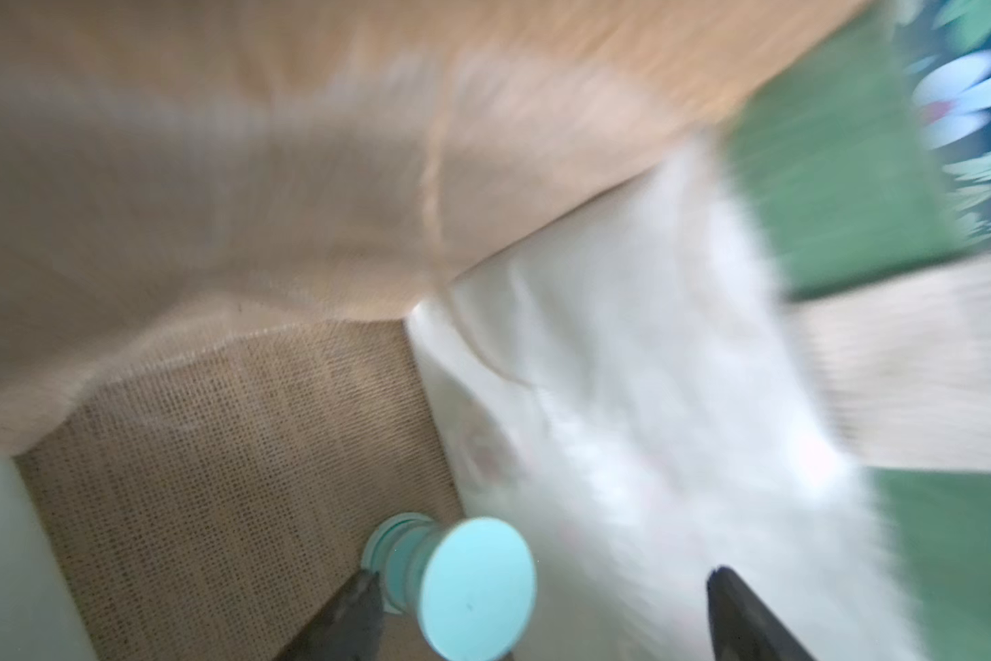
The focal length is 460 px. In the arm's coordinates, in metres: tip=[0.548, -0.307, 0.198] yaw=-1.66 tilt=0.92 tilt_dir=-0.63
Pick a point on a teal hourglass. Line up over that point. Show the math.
Teal hourglass: pixel (466, 589)
Where the gripper would land: (365, 523)
Error right in the picture ≈ 0.013 m
Error up in the picture ≈ -0.014 m
Picture right, in the arm's axes = (cos(yaw), sin(yaw)) = (cos(-1.66), sin(-1.66)) = (-0.089, -0.996)
Picture up, in the arm's axes = (-sin(yaw), cos(yaw)) = (0.996, -0.089)
Move = error right · picture right + error up · picture up = 0.013 · (-0.089, -0.996) + (-0.014) · (0.996, -0.089) = (-0.015, -0.012) m
New position = tip + move = (0.548, -0.307) + (-0.015, -0.012) = (0.533, -0.319) m
Distance to move = √((-0.015)² + (-0.012)²) = 0.019 m
Lined up before the move (within 0.02 m)? 0.019 < 0.02, so yes
